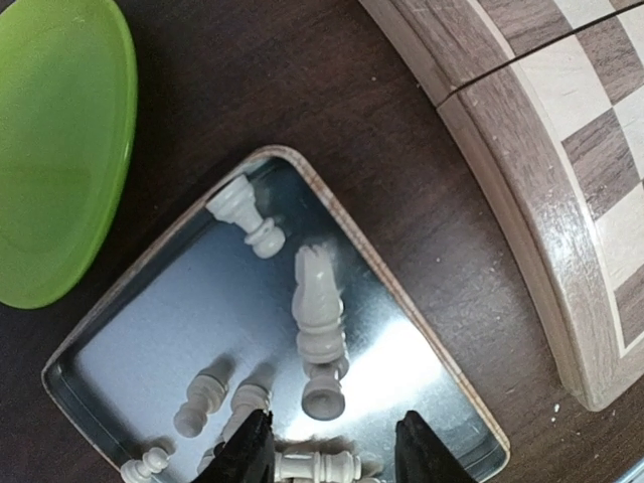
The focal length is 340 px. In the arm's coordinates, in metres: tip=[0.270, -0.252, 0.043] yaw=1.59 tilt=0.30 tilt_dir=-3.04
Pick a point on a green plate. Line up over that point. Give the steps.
Green plate: at (67, 62)
Going straight down, the gripper lands at: (335, 420)
Gap right in the picture: about -0.116 m
Gap up in the picture: about 0.133 m
Picture right, in the arm's axes = (cos(yaw), sin(yaw)) = (cos(1.59), sin(1.59)) = (-0.019, 1.000)
Picture up, in the arm's axes = (-sin(yaw), cos(yaw)) = (-1.000, -0.019)
Move = gap right * picture right + gap up * picture up = -0.116 * (-0.019, 1.000) + 0.133 * (-1.000, -0.019) = (-0.131, -0.119) m
Target = tip + move = (0.270, -0.252) + (-0.131, -0.119) = (0.139, -0.371) m
Distance to move = sqrt((-0.131)^2 + (-0.119)^2) = 0.177 m
Already lined up (within 0.02 m)? 0.177 >= 0.02, so no
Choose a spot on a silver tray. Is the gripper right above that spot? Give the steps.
Silver tray: at (199, 301)
Going straight down, the gripper lands at: (335, 420)
Gap right in the picture: about -0.052 m
Gap up in the picture: about 0.030 m
Picture right, in the arm's axes = (cos(yaw), sin(yaw)) = (cos(1.59), sin(1.59)) = (-0.019, 1.000)
Picture up, in the arm's axes = (-sin(yaw), cos(yaw)) = (-1.000, -0.019)
Move = gap right * picture right + gap up * picture up = -0.052 * (-0.019, 1.000) + 0.030 * (-1.000, -0.019) = (-0.029, -0.053) m
Target = tip + move = (0.270, -0.252) + (-0.029, -0.053) = (0.241, -0.305) m
Distance to move = sqrt((-0.029)^2 + (-0.053)^2) = 0.060 m
Lined up (within 0.02 m)? 0.060 >= 0.02, so no
